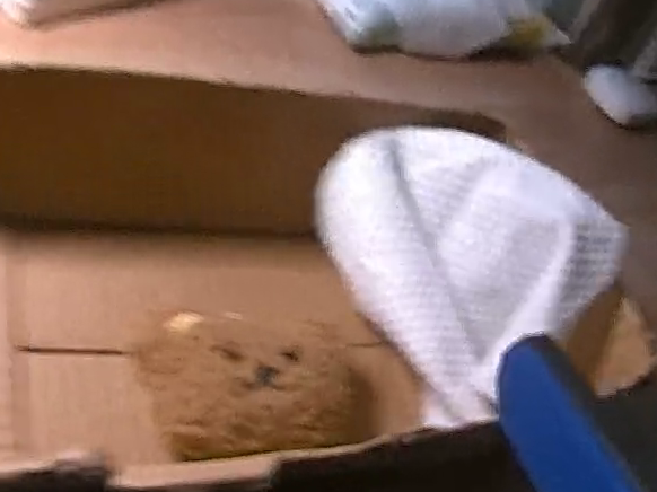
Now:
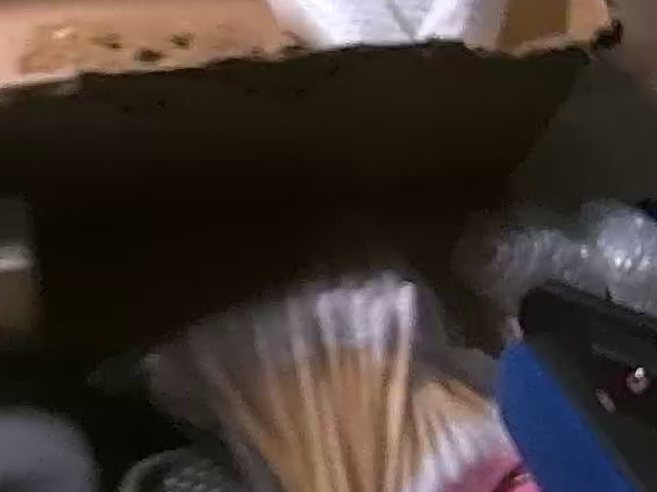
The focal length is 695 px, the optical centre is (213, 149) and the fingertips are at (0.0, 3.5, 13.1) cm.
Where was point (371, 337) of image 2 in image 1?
out of view
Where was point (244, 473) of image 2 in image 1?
out of view
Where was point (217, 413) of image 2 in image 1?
out of view
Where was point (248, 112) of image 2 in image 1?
[370, 463]
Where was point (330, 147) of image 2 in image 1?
[410, 467]
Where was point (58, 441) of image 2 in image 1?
out of view
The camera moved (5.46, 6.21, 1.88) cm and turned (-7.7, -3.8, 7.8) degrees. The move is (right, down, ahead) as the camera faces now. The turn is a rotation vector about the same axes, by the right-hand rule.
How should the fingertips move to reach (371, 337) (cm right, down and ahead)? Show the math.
Match in image 1: out of view, so can't triangulate
Estimated depth ≈ 14.4 cm
Right of the camera ≈ 3.4 cm
Down from the camera ≈ 4.1 cm
Offset = (right, down, depth) − fingertips = (3.4, 4.1, 14.4) − (0.0, 3.5, 13.1) = (3.4, 0.6, 1.3) cm
Would closing now pinch that exact spot? maybe
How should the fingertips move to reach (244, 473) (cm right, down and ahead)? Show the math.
Match in image 1: out of view, so can't triangulate
Estimated depth ≈ 14.3 cm
Right of the camera ≈ 0.7 cm
Down from the camera ≈ 7.2 cm
Offset = (right, down, depth) − fingertips = (0.7, 7.2, 14.3) − (0.0, 3.5, 13.1) = (0.7, 3.7, 1.2) cm
Would closing now pinch that exact spot? no
